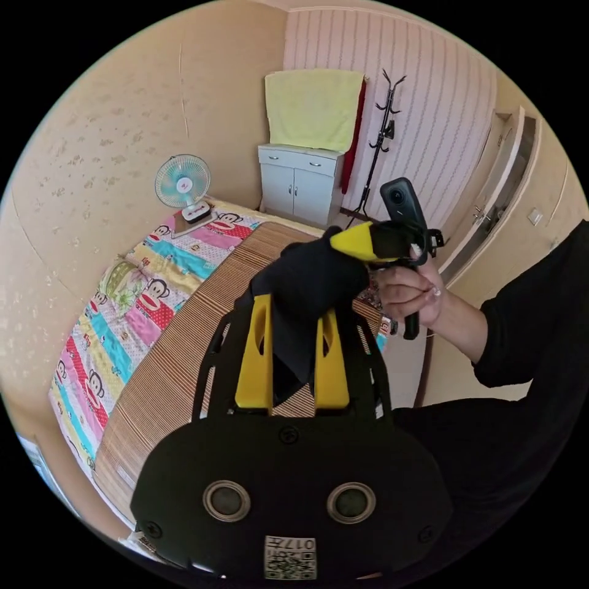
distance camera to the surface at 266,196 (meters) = 2.166
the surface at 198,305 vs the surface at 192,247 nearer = surface at 198,305
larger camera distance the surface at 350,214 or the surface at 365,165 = surface at 350,214
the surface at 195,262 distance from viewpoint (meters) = 0.932
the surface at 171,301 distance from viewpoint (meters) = 0.793
